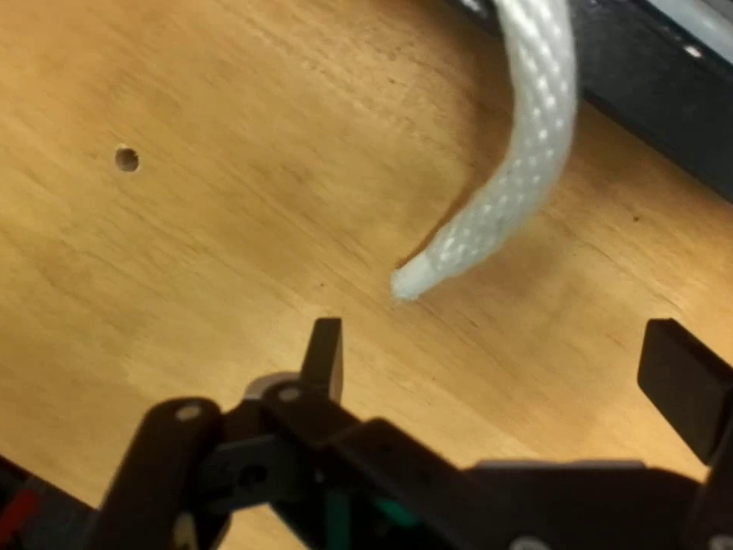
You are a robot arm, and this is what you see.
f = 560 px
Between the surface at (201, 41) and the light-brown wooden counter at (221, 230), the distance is 0.073 m.
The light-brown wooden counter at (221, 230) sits 0.236 m from the camera.
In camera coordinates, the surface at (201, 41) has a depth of 0.218 m.
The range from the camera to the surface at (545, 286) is 0.233 m.
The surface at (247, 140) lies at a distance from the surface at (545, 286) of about 0.136 m.
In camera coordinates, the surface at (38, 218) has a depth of 0.239 m.
